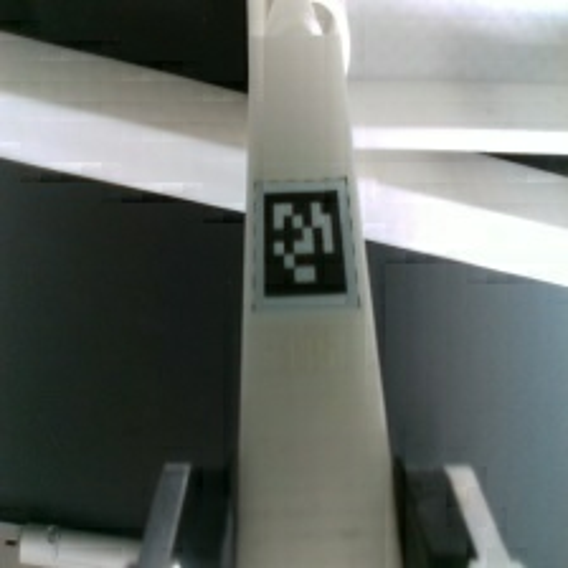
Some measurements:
Q: When you look at this picture and think about how far things are from the camera, which would you say is nearer, point [168, 244] or point [536, 36]?
A: Point [536, 36] sits closer.
Q: I want to know how far point [434, 249] is from point [536, 36].
A: Roughly 7.2 cm.
Q: Report the point-to-point distance between point [140, 498] and point [439, 29].
A: roughly 31.5 cm
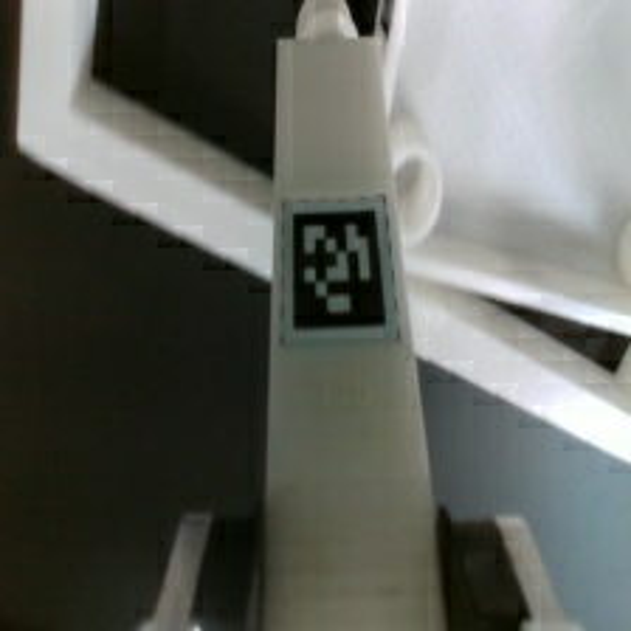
Q: I want to know how far point [238, 339] is from point [122, 539].
A: Roughly 13.3 cm.
Q: Report the point-to-point distance between point [49, 190] and point [539, 229].
A: roughly 28.7 cm
